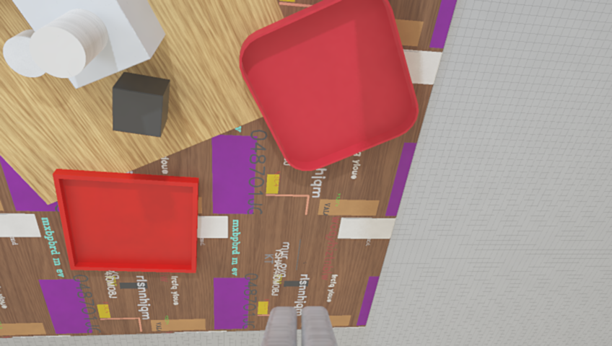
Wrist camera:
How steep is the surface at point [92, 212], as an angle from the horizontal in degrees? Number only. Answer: 0
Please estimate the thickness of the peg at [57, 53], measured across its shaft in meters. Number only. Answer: 0.031
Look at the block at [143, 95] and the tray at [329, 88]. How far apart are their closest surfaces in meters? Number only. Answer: 0.067
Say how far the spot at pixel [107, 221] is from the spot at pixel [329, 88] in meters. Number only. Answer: 0.285
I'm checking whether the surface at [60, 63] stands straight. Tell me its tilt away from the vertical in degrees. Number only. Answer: 90
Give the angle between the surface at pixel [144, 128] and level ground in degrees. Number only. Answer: 0
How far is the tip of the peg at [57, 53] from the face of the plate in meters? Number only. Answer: 0.050
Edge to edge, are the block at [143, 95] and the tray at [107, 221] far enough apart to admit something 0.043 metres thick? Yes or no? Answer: Yes.
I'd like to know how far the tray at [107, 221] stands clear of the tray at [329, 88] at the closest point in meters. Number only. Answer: 0.096
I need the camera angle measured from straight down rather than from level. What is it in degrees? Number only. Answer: 33
